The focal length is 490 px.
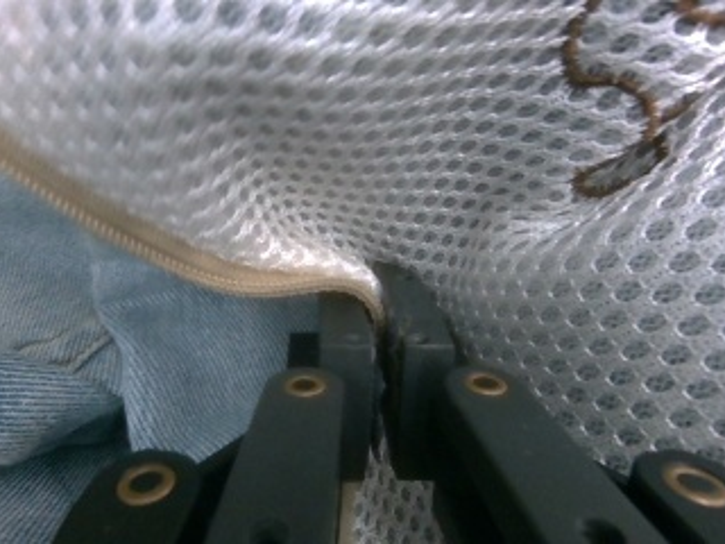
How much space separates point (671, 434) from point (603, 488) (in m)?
0.029

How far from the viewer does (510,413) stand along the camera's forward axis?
2.60 inches

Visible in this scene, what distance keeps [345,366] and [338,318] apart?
0.035 ft

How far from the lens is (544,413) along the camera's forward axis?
66 millimetres

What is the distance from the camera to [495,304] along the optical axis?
91mm

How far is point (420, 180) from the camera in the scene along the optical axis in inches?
3.88

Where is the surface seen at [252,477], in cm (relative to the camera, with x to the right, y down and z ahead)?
(-1.2, 2.2, 5.2)

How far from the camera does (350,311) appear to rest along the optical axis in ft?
0.293

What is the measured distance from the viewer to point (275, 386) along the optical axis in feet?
0.225

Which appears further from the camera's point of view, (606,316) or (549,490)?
(606,316)

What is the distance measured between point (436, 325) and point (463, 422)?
0.82 inches

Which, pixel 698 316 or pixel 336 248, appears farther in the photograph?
pixel 336 248

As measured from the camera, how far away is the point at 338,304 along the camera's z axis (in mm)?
92

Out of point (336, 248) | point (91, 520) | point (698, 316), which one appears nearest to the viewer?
point (91, 520)

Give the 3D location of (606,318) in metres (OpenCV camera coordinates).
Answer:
(0.038, 0.007, 0.080)

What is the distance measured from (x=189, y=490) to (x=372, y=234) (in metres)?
0.061

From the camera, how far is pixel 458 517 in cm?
7.0
